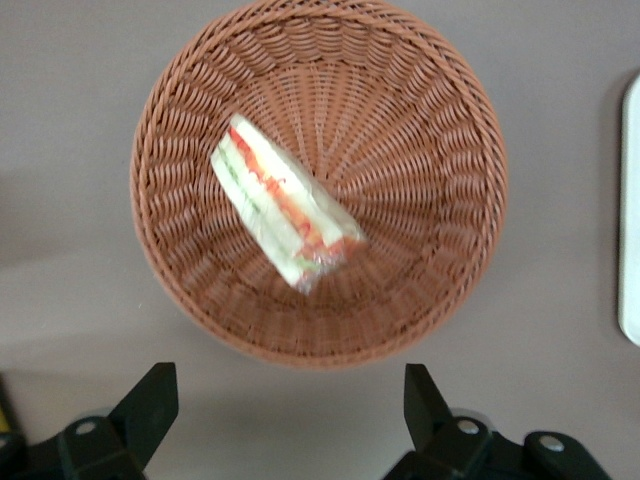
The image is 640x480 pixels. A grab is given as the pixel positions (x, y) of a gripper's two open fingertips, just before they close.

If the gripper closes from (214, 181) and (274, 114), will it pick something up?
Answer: No

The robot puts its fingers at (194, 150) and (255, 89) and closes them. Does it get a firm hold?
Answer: No

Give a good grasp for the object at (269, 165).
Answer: [[256, 278], [342, 177]]

